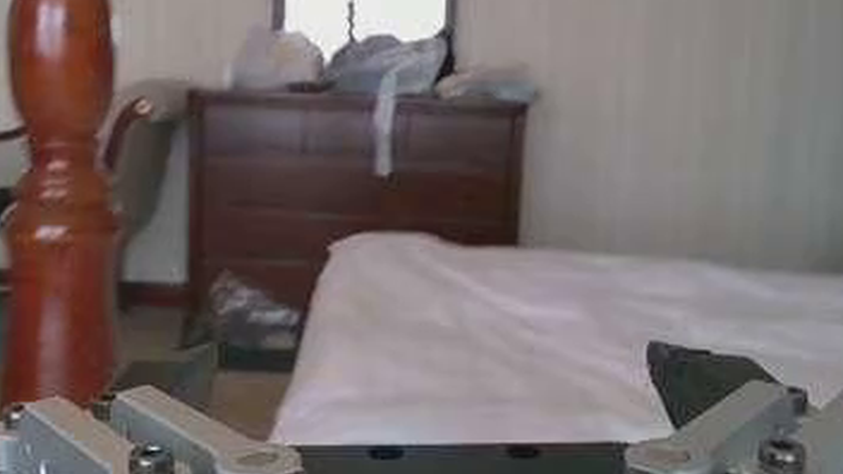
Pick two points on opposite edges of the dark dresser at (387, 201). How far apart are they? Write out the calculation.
Actual span ≈ 113.8 cm
Edge pixels: (190, 201), (518, 201)
Span in the image = 518 - 190 = 328 px
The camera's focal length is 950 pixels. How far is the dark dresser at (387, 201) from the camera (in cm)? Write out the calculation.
Distance = focal length × actual span / span in the image = 950 × 113.8 / 328 = 329.6 cm
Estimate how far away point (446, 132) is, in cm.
326.9
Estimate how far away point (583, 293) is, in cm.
146.9
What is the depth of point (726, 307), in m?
1.453
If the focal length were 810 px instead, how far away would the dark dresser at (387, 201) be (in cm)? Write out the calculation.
Distance = focal length × actual span / span in the image = 810 × 113.8 / 328 = 281.0 cm
